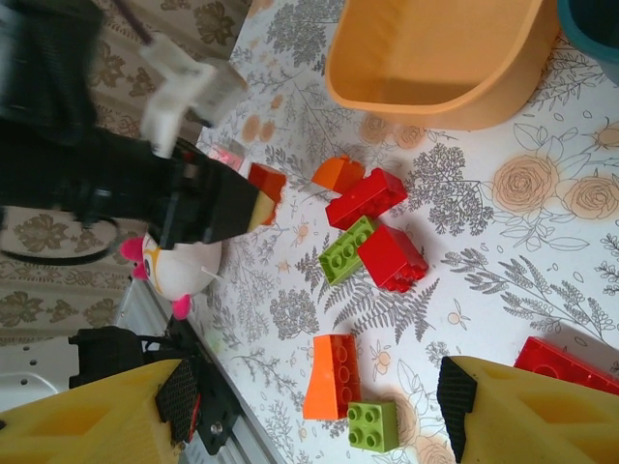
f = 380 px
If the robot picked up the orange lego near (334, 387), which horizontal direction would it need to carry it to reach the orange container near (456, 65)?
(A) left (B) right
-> B
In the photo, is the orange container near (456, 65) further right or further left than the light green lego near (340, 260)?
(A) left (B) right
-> B
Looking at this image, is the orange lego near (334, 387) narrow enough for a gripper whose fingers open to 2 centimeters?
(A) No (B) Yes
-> A
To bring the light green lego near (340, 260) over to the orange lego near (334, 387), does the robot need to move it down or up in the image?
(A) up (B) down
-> B
